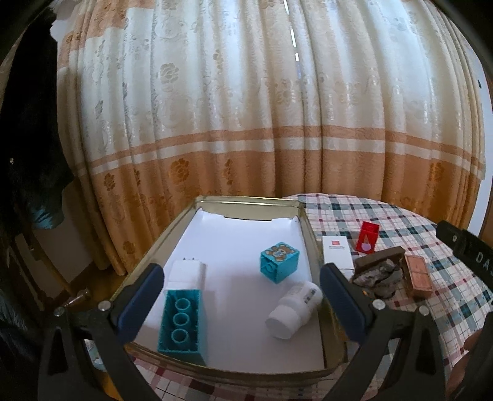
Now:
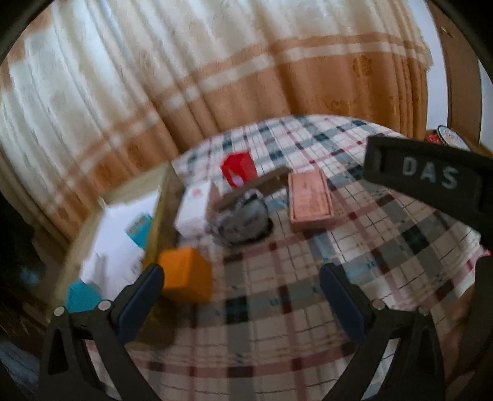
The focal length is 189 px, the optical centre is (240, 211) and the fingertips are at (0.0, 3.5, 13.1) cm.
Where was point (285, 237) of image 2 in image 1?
[403, 298]
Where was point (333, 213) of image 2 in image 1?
[432, 288]
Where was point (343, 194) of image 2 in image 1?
[431, 278]
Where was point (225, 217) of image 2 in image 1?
[377, 274]
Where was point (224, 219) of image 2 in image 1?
[379, 276]
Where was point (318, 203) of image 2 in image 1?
[425, 279]
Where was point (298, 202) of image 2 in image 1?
[414, 276]
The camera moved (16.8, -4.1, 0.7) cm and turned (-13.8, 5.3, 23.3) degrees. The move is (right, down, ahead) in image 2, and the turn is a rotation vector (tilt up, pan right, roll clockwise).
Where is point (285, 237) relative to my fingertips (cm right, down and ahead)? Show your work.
Same point in image 1: (403, 298)
Lens distortion: too large to triangulate
Depth by eye ≈ 17.7 cm
Right of the camera = (x - centre x) * depth / focal length = (285 - 240) * 17.7 / 189 = 4.2 cm
Down from the camera = (y - centre y) * depth / focal length = (237 - 211) * 17.7 / 189 = 2.4 cm
Offset = (right, down, depth) - fingertips = (4.2, 2.4, 17.7) - (0.0, 3.5, 13.1) = (4.2, -1.1, 4.6) cm
If I closed now, would that point be between the fingertips? no
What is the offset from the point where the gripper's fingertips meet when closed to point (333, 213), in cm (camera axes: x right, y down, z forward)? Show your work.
Same point in image 1: (432, 288)
Lens distortion: too large to triangulate
Depth by eye ≈ 15.5 cm
Right of the camera ≈ 8.3 cm
Down from the camera ≈ 0.2 cm
Offset = (right, down, depth) - fingertips = (8.3, 0.2, 15.5) - (0.0, 3.5, 13.1) = (8.3, -3.3, 2.4) cm
If I closed now, would that point be between the fingertips? no
